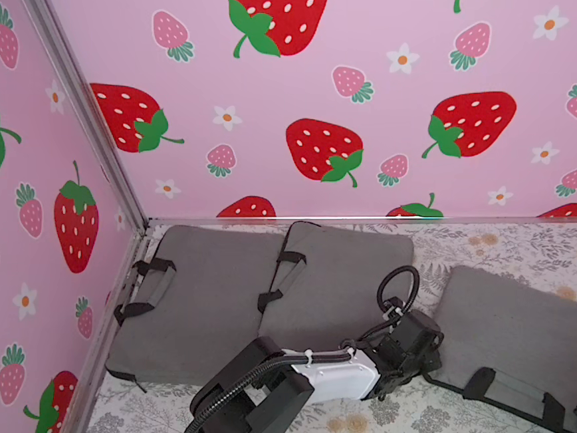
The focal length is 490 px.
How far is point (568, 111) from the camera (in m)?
1.04
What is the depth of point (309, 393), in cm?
53.5
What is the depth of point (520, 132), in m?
1.09
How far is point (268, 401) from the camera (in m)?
0.53
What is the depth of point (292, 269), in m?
1.07
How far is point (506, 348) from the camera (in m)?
0.96
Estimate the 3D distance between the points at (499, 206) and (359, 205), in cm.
35.9
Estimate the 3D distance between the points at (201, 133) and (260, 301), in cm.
40.4
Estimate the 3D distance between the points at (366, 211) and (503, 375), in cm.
55.3
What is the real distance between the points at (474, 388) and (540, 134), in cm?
59.3
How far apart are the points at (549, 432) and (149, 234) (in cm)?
100.9
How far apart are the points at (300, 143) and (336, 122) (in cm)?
10.4
